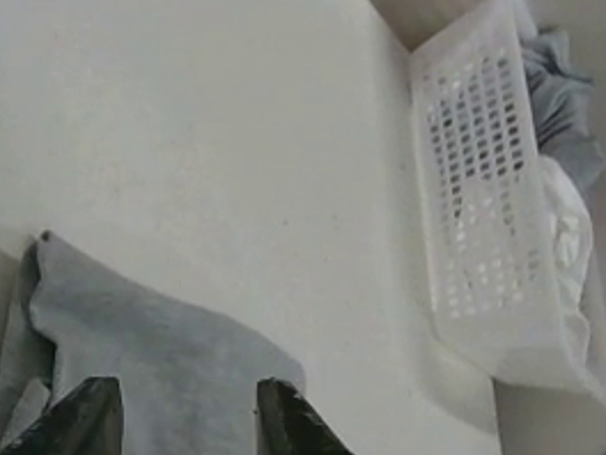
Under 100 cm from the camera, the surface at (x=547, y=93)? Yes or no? yes
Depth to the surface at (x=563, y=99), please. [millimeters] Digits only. 867
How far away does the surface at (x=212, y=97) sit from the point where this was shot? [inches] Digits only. 19.1
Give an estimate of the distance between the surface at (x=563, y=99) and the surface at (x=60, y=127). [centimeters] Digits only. 61.2
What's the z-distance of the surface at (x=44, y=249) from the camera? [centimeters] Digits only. 31.3
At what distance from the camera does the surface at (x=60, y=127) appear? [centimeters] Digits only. 36.1
